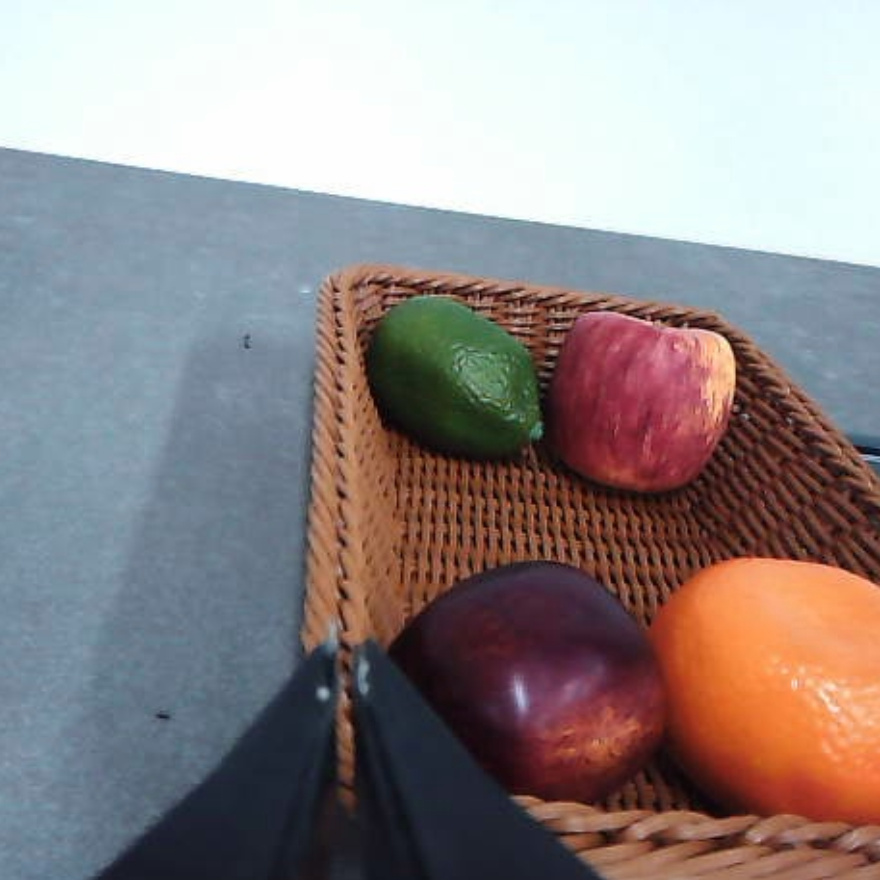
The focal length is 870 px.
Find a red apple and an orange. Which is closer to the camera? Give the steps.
Red apple: at (640, 393), depth ≈ 33.1 cm
Orange: at (805, 680), depth ≈ 20.9 cm
Depths: 20.9 < 33.1
Closer to the camera: orange
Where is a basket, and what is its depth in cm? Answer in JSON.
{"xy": [409, 518], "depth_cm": 33.2}
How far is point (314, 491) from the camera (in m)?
0.252
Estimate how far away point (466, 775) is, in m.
0.089
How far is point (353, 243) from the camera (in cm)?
61.8
